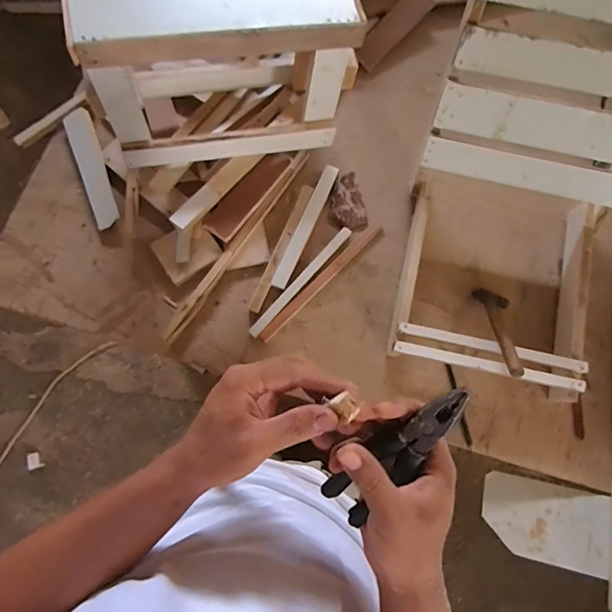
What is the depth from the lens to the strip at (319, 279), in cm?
72.6
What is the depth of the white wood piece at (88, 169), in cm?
75.5
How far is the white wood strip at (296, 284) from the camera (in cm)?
72.2
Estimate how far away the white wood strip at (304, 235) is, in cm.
74.0
